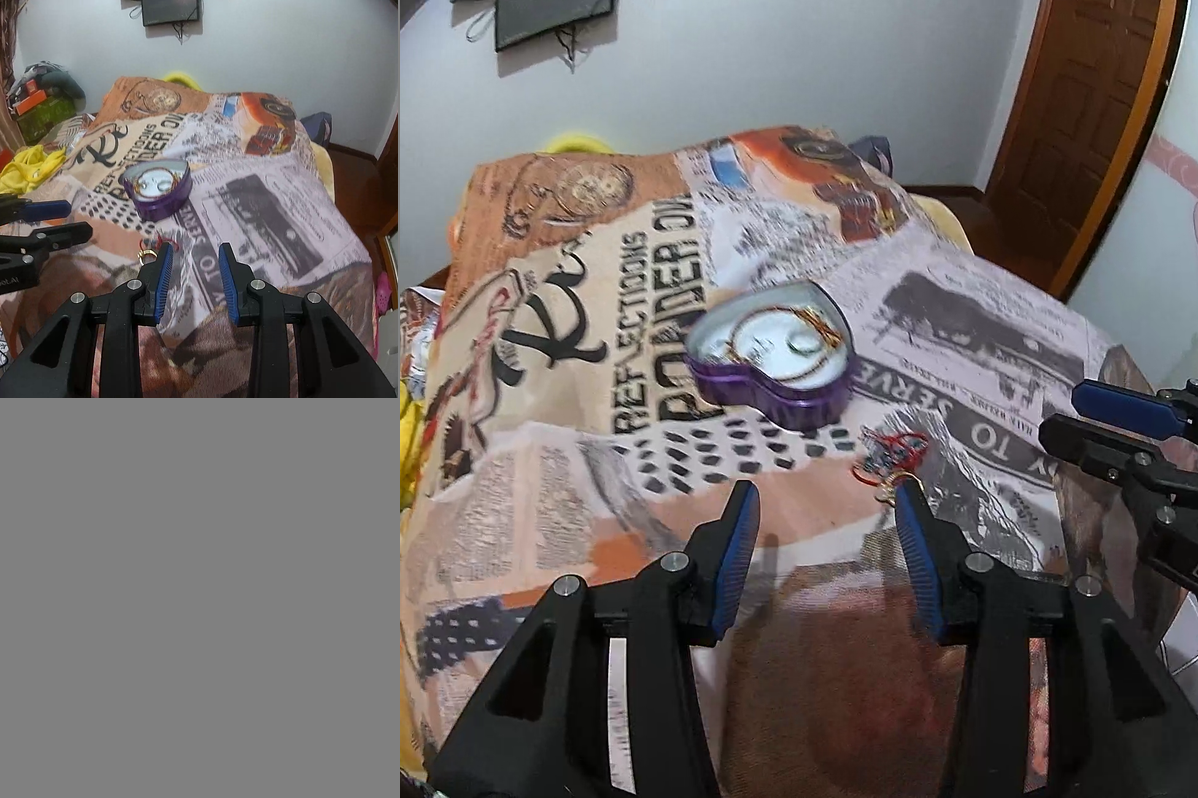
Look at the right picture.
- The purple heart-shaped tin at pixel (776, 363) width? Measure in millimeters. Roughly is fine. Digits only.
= 94
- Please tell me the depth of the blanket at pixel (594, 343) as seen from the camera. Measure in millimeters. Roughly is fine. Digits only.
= 231
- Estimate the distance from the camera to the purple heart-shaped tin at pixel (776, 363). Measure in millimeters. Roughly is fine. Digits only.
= 214
